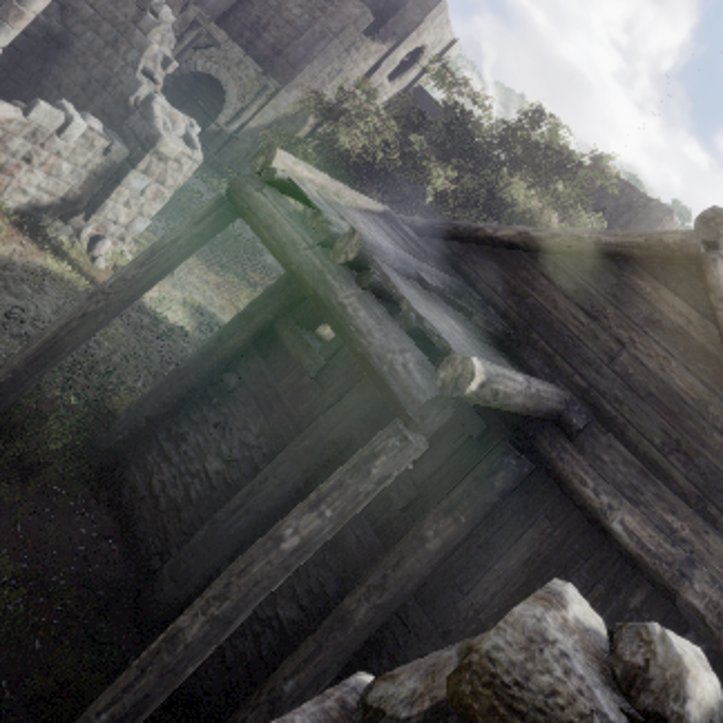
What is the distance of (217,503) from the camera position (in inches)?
420

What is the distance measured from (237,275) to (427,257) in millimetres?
14229

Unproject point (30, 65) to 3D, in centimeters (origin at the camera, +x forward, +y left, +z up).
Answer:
(1919, 829, 768)

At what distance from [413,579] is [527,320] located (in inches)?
133

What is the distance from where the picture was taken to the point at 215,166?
33163mm

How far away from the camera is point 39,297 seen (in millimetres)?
14398

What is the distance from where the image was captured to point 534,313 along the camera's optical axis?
9.21 meters

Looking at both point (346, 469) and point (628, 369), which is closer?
point (346, 469)

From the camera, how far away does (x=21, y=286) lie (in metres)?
14.3

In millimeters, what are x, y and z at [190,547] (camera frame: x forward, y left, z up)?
(10209, 2031, -2253)

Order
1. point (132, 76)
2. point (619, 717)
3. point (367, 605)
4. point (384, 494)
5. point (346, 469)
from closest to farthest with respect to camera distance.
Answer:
point (619, 717) < point (346, 469) < point (367, 605) < point (384, 494) < point (132, 76)

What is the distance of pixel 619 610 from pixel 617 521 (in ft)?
2.80

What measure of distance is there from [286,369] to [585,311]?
449 centimetres

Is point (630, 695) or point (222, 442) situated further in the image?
point (222, 442)

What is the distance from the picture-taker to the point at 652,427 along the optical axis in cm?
790

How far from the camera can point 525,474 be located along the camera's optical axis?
27.6 feet

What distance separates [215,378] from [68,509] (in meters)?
2.47

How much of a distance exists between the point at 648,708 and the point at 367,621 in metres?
6.20

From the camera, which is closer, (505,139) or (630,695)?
(630,695)

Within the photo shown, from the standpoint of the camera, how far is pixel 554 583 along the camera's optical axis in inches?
132

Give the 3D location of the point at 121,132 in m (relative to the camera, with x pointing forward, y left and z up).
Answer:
(17.06, 5.36, 5.35)

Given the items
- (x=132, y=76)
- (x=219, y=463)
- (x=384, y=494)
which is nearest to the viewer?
(x=384, y=494)

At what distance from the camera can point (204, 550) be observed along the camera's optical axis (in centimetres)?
1008
